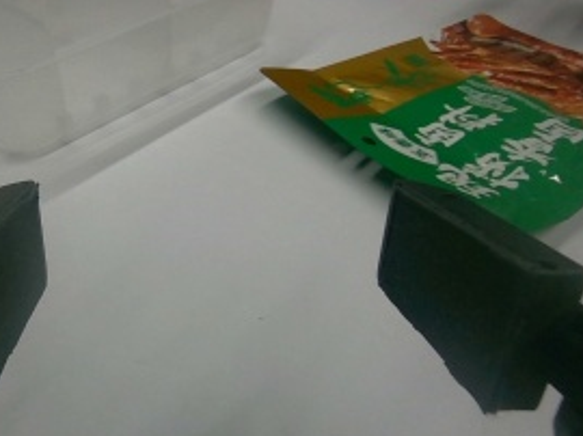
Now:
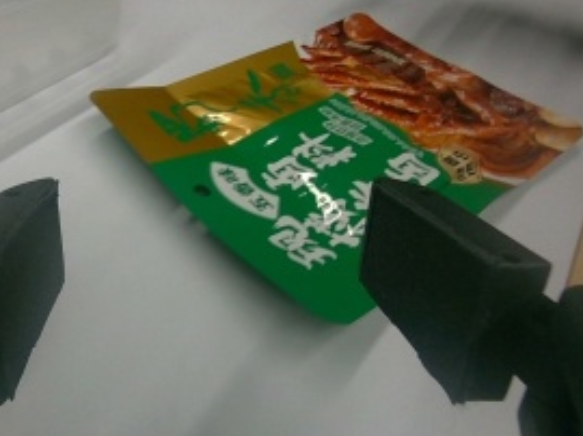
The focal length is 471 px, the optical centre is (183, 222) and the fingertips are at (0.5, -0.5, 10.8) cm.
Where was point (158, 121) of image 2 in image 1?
[318, 92]
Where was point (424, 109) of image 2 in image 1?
[562, 86]
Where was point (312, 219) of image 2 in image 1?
[468, 167]
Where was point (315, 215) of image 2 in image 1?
[471, 165]
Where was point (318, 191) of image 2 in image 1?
[470, 146]
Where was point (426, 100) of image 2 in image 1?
[563, 79]
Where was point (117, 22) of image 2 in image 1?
[267, 21]
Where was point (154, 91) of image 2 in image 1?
[307, 73]
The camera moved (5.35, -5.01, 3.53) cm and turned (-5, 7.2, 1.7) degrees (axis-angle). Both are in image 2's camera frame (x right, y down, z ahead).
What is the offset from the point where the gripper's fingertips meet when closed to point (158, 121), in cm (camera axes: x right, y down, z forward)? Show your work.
Same point in image 1: (318, 92)
Lens distortion: small
Without the rotation = (318, 92) rotated by (5, -7.2, -1.7) degrees = (254, 48)
Disparity in x = 254 - 158 = 96 px
Pixels from centre = 254 - 183 = 71 px
Depth = (focal length * move right - pixels from centre * move ahead) / disparity = (471 * 5.35 - 71 * 3.53) / 96 = (2519.85 - 250.63) / 96 = 2269.22 / 96 = 23.6 cm
Right of the camera = (x - centre x) * depth / focal length = (158 - 183) * 23.6 / 471 = -1.3 cm
Down from the camera = (y - centre y) * depth / focal length = (121 - 222) * 23.6 / 471 = -5.1 cm
From the fingertips = (right, down, depth) - fingertips = (-1.3, -5.1, 23.6) - (0.5, -0.5, 10.8) = (-1.8, -4.6, 12.8) cm
Between the fingers? no
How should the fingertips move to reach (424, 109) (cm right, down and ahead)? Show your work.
Same point in image 1: (562, 86)
Lens distortion: small
Without the rotation = (562, 86) rotated by (5, -7.2, -1.7) degrees = (478, 44)
Disparity in y = 44 - 109 = -65 px
Pixels from centre = 44 - 222 = -178 px
Depth = (focal length * move down - pixels from centre * move ahead) / disparity = (471 * (-5.01) - (-178) * 3.53) / (-65) = (-2359.71 - (-628.34)) / (-65) = -1731.37 / (-65) = 26.6 cm
Right of the camera = (x - centre x) * depth / focal length = (424 - 183) * 26.6 / 471 = 13.6 cm
Down from the camera = (y - centre y) * depth / focal length = (109 - 222) * 26.6 / 471 = -6.4 cm
From the fingertips = (right, down, depth) - fingertips = (13.6, -6.4, 26.6) - (0.5, -0.5, 10.8) = (13.1, -5.9, 15.8) cm
Between the fingers? no
